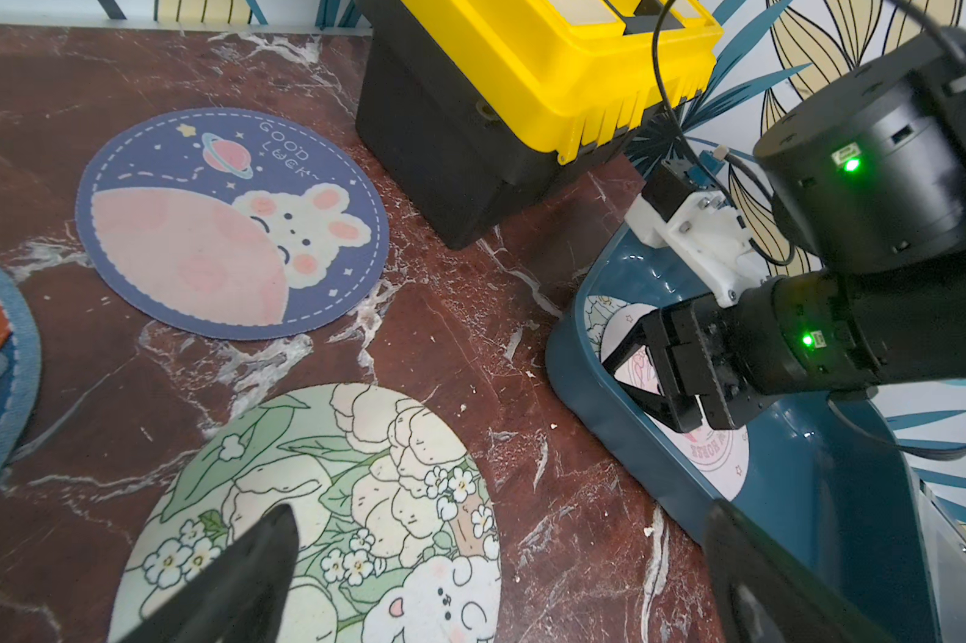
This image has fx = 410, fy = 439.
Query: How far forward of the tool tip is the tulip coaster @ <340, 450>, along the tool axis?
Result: 107 millimeters.
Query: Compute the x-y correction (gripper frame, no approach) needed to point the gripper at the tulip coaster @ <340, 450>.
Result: Left: 91 millimeters; down: 97 millimeters.
